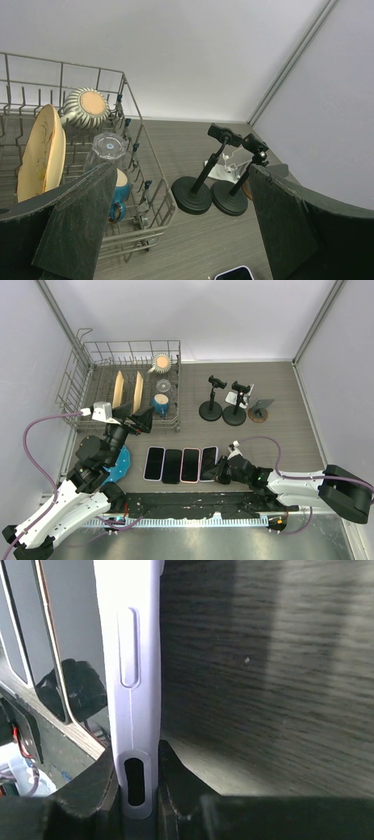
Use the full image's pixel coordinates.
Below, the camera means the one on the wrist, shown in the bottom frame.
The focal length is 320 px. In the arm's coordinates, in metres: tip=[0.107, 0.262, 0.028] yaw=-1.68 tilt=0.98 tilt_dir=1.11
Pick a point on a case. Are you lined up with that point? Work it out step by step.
Case: pixel (134, 637)
Spot straight below the gripper: (163, 736)
Error right in the image: about 0.035 m, ignoring height (the point only appears left of the landing spot because of the viewpoint)
Error up in the image: about 0.071 m
Image right, in the arm's axes = (cos(yaw), sin(yaw)) = (cos(-1.68), sin(-1.68)) = (-0.109, -0.994)
Image up, in the arm's axes = (-sin(yaw), cos(yaw)) = (0.994, -0.109)
Move = error right * image right + error up * image up = 0.035 * (-0.109, -0.994) + 0.071 * (0.994, -0.109) = (0.067, -0.043) m
New position = tip + move = (0.107, 0.262) + (0.067, -0.043) = (0.174, 0.219) m
Distance to move = sqrt(0.067^2 + (-0.043)^2) = 0.080 m
Lined up (within 0.02 m)? 0.080 >= 0.02, so no
